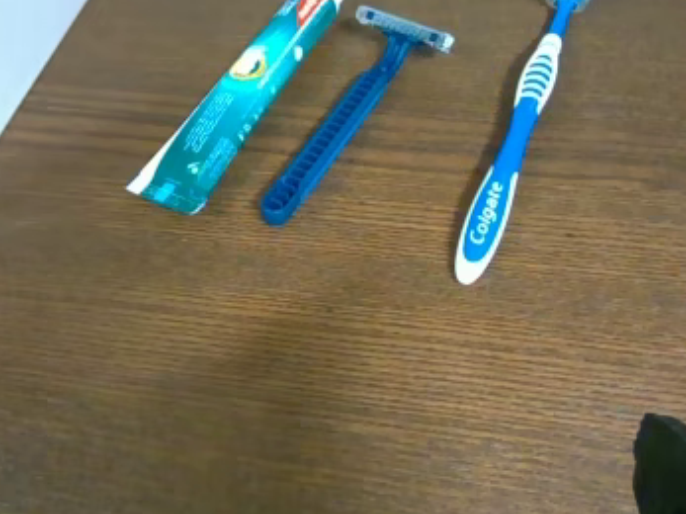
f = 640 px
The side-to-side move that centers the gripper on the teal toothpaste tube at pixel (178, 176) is 0.046m left.
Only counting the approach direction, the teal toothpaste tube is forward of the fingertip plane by 0.160m.
